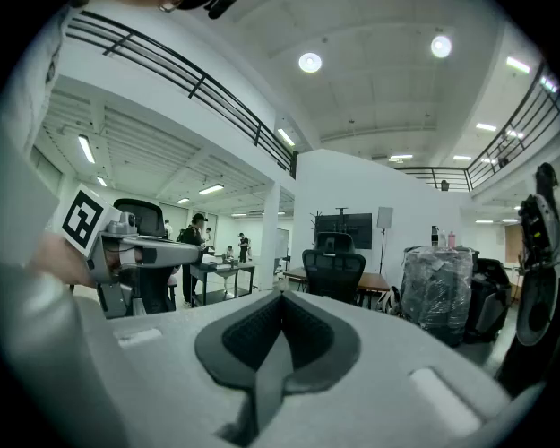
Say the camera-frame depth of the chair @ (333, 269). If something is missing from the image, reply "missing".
0.99 meters.
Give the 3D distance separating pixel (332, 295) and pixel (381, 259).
1.75 meters.
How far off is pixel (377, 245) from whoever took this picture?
2.18 meters.
